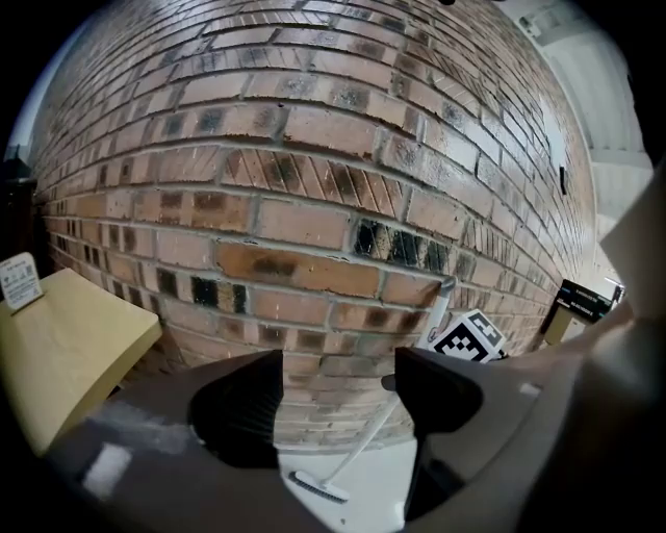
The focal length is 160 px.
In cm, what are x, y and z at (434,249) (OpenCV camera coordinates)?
(15.0, -3.3, 22.1)

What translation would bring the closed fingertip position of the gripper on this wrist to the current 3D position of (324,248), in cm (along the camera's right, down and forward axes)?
(-2.6, -8.2, 9.0)

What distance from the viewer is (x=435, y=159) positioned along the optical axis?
0.18m

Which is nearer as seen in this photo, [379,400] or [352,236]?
[352,236]

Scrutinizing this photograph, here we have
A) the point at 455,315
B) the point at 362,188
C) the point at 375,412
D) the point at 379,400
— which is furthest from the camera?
the point at 375,412

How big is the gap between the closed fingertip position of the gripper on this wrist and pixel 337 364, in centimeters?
20.7

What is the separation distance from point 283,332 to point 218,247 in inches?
6.26

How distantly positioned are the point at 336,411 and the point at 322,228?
18.29 inches

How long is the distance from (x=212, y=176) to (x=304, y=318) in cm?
23.3

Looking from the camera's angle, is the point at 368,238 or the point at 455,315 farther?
the point at 455,315

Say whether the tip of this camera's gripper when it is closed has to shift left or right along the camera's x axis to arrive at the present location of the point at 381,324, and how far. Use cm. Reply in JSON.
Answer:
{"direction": "right", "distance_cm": 6.5}

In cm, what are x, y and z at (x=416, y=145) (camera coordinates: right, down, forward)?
(10.7, -17.1, 16.8)

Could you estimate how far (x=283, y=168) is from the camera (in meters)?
0.16

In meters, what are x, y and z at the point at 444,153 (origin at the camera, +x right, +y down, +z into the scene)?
(0.158, -0.173, 0.174)

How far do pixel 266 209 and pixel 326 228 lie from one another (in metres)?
0.08

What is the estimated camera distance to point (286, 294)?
0.21 metres

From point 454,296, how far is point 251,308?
355 millimetres

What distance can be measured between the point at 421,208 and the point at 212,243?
29.1cm

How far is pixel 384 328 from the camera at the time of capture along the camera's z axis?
0.844 ft

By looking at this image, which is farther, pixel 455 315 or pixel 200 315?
pixel 455 315

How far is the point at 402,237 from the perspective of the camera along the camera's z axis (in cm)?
20.9

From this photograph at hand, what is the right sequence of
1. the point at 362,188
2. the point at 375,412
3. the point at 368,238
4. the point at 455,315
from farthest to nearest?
the point at 375,412
the point at 455,315
the point at 368,238
the point at 362,188

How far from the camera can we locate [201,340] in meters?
0.22

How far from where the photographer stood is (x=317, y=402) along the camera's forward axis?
31.4cm

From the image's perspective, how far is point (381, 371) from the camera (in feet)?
0.98

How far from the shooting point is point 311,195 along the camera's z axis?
176 millimetres

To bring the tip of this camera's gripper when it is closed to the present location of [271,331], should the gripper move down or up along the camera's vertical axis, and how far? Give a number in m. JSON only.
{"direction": "down", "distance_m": 0.045}
